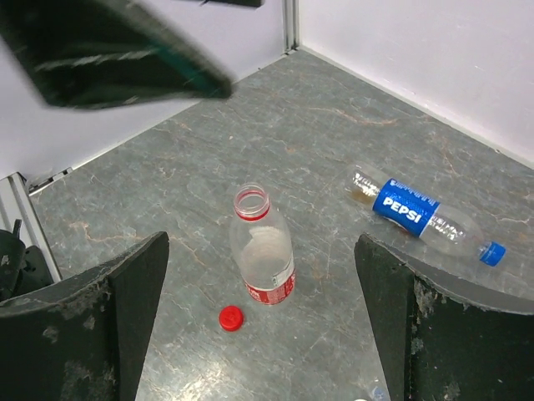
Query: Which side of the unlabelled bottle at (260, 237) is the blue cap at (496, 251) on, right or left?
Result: Right.
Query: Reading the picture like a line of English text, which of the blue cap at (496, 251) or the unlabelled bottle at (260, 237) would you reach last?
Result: The blue cap.
